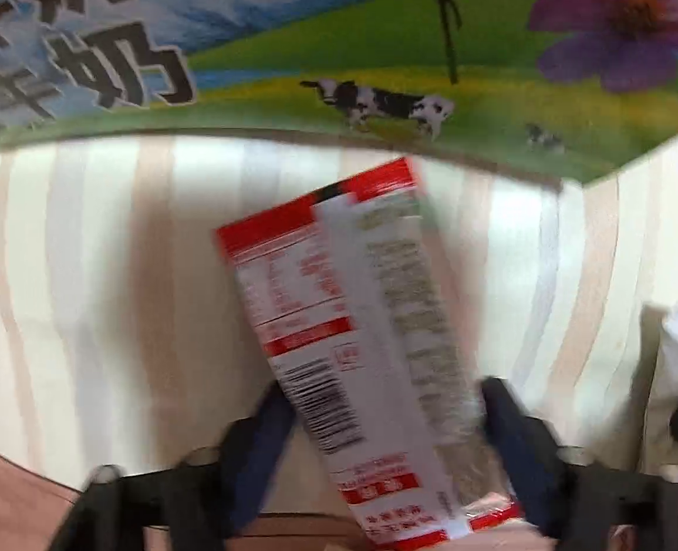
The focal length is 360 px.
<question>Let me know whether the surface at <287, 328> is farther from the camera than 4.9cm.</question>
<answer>Yes</answer>
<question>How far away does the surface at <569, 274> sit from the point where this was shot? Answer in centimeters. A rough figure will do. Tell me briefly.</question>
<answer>From the viewpoint of this photo, the surface at <569, 274> is 12cm away.</answer>
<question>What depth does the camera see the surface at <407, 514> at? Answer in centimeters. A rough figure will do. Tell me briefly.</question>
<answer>Looking through the camera, the surface at <407, 514> is about 10cm away.</answer>
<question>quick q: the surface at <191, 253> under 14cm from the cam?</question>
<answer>Yes</answer>
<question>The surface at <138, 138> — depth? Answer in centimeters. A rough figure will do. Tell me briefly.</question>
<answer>From the lens, the surface at <138, 138> is about 11cm away.</answer>
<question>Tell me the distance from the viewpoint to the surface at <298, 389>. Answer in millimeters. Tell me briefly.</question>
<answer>In this image, the depth of the surface at <298, 389> is roughly 95mm.</answer>
